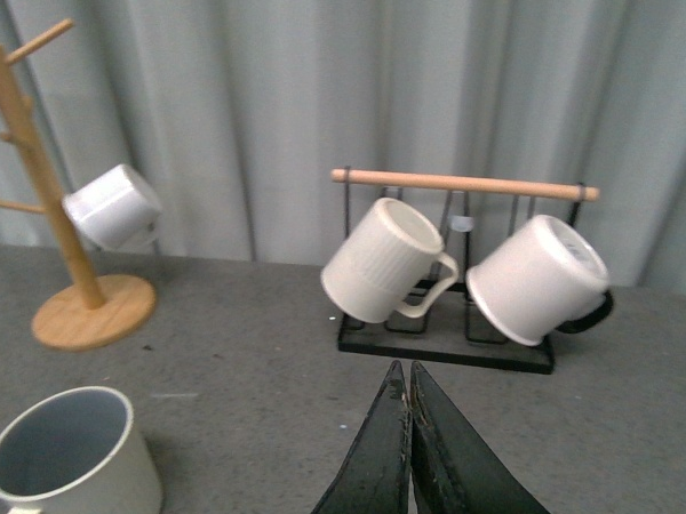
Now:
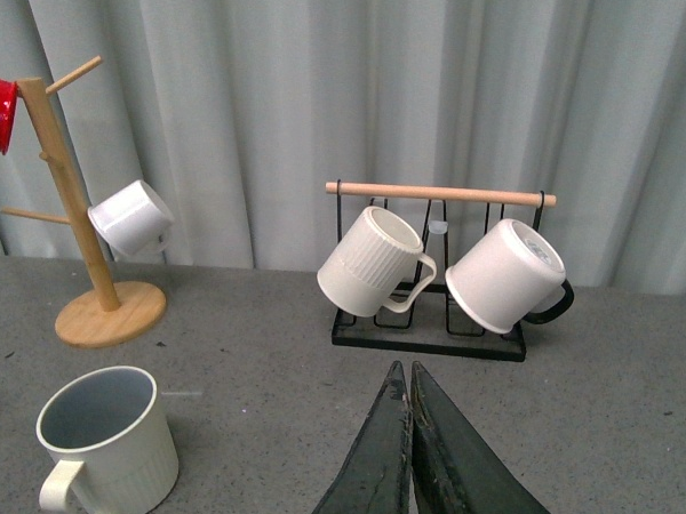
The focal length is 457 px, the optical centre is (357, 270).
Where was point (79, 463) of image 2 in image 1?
[36, 511]
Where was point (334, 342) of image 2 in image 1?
[340, 347]
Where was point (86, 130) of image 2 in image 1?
[64, 107]
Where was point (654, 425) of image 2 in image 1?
out of view
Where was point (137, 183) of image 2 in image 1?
[119, 168]
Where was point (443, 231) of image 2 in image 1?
[466, 228]
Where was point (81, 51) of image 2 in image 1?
[55, 15]
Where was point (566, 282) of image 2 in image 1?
[608, 290]
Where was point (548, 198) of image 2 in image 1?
[589, 191]
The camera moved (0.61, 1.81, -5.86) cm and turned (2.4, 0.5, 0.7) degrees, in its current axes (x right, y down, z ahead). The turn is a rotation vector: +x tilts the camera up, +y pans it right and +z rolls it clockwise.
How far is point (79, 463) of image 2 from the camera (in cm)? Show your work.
Match in image 1: (36, 511)
Lens distortion: small
Corrected for the turn = (36, 511) rotated by (-2.4, -0.5, -0.7) degrees = (25, 542)
Disparity in y = 542 − 463 = 79 px
Pixels from centre = 542 − 270 = 272 px
Depth = (focal length × move down − pixels from centre × move ahead) ÷ disparity = (457 × 1.81 − 272 × (-5.86)) ÷ 79 = (827.17 − (-1593.92)) ÷ 79 = 2421.09 ÷ 79 = 30.6 cm
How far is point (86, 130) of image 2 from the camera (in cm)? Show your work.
Match in image 1: (64, 107)
Lens distortion: small
Corrected for the turn = (64, 107) rotated by (-2.4, -0.5, -0.7) degrees = (61, 131)
Disparity in x = 61 − 86 = -25 px
Pixels from centre = 61 − 357 = -296 px
Depth = (focal length × move right − pixels from centre × move ahead) ÷ disparity = (457 × 0.61 − (-296) × (-5.86)) ÷ (-25) = (278.77 − 1734.56) ÷ (-25) = -1455.79 ÷ (-25) = 58.2 cm
